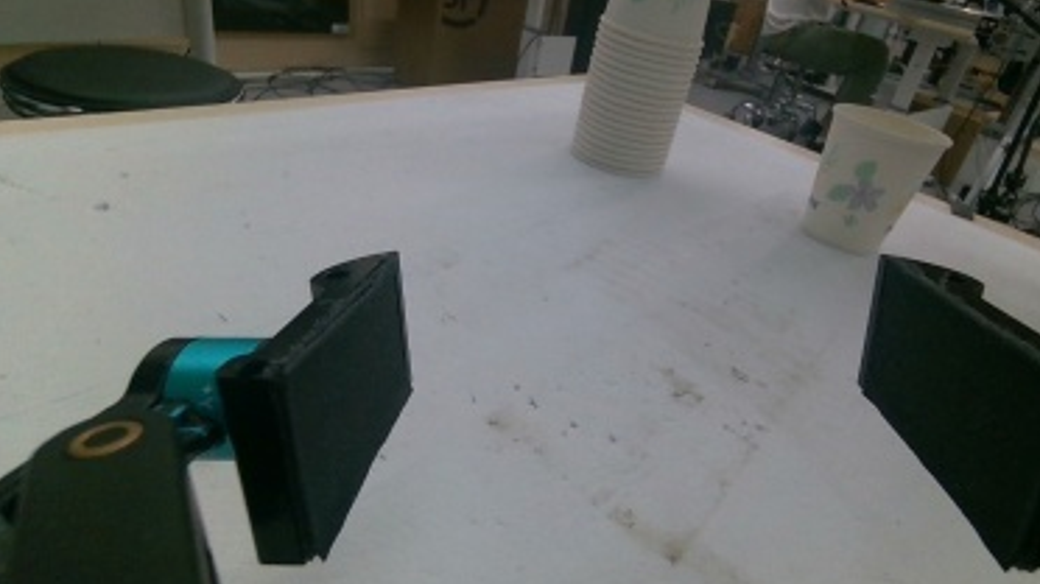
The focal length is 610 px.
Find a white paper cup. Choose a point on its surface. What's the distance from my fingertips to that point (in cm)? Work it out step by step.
Where the fingertips would meet: pixel (637, 315), depth ≈ 11.2 cm
White paper cup: pixel (884, 149), depth ≈ 35.3 cm
Forward = object depth - fingertip depth = 35.3 - 11.2 = 24.1 cm
Right of the fingertips ≈ 16.8 cm
Down from the fingertips ≈ -8.3 cm
Distance = √(forward² + right² + down²) = √(24.1² + 16.8² + (-8.3)²) = 30.5 cm
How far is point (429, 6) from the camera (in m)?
2.26
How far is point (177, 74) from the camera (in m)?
1.01
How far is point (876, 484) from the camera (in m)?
0.21
